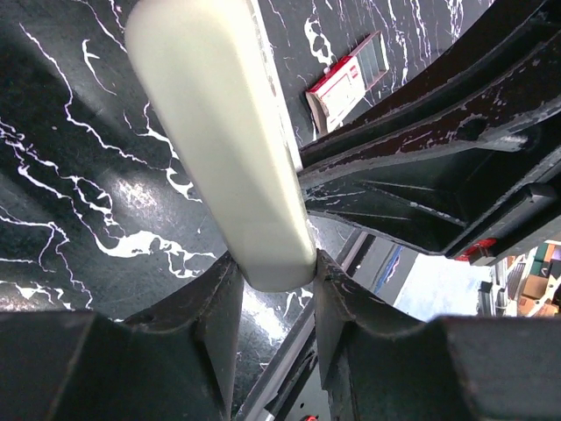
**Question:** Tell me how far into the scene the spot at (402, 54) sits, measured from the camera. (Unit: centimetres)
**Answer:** 39.0 centimetres

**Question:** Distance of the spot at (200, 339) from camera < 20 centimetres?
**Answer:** yes

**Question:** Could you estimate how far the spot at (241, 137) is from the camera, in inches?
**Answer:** 3.3 inches

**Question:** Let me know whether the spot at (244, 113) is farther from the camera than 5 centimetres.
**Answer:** yes

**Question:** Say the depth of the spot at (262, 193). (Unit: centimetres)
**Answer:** 9.8 centimetres

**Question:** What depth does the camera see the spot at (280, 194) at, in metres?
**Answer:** 0.098 metres

